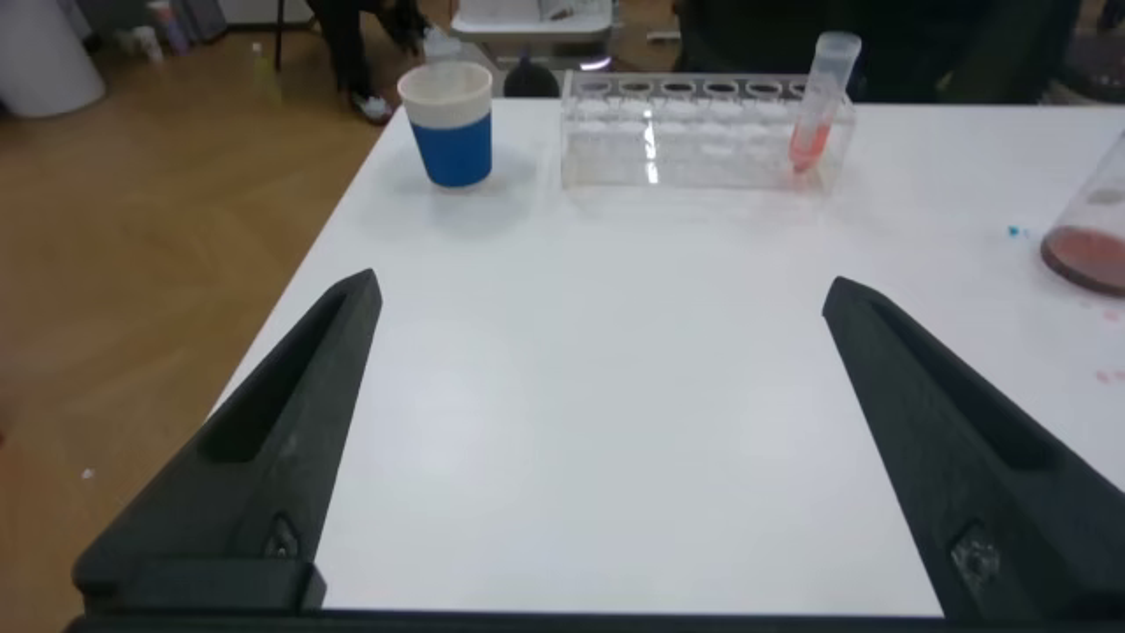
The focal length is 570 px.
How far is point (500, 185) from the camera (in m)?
0.513
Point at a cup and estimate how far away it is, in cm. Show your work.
Position in the image: (454, 159)
Edges: (444, 62), (444, 185)
Span in the image = 185 - 62 = 123 px
Actual span: about 10.4 cm
Depth = focal length * actual span / span in the image = 570 * 10.4 / 123 = 48.2 cm
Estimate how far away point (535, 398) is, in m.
0.354
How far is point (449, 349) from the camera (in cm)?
38.4
